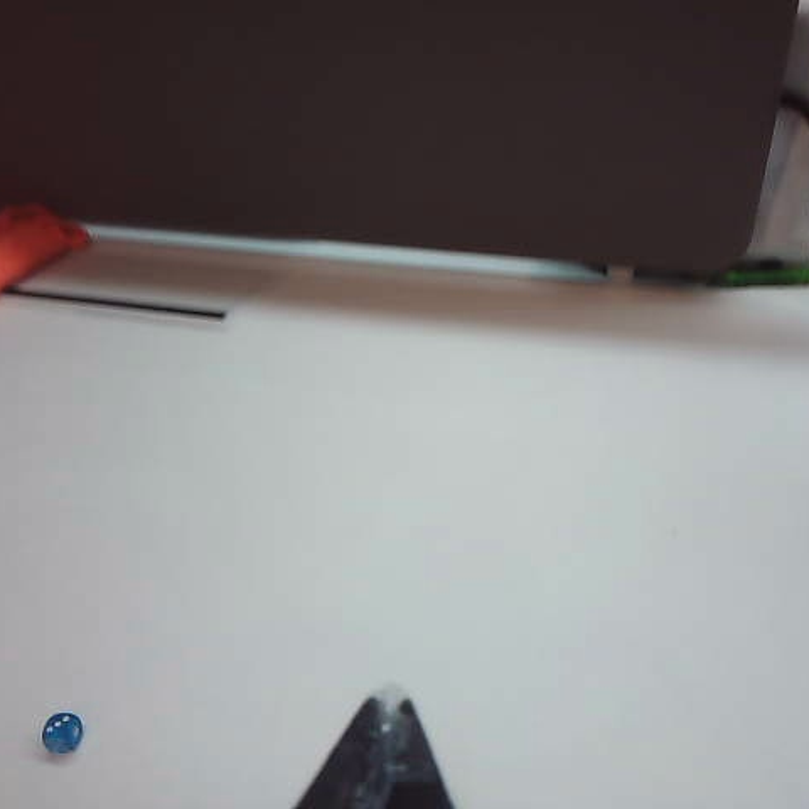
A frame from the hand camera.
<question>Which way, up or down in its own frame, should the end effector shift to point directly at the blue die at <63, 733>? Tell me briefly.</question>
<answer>The gripper should go down.</answer>
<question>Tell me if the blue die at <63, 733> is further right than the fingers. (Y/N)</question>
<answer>N.</answer>
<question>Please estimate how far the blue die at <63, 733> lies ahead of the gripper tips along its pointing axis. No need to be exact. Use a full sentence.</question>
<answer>To be level with the blue die at <63, 733>, the gripper must still advance 0.13 metres.</answer>
